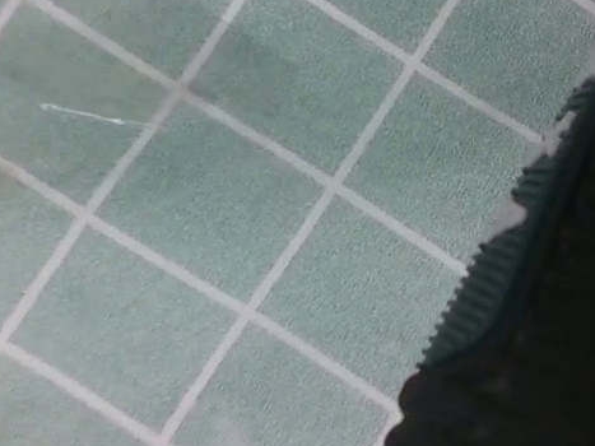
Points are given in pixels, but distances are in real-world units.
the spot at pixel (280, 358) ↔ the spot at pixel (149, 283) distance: 4 cm
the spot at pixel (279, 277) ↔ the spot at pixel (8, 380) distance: 7 cm
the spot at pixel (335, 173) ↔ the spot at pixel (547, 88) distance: 6 cm
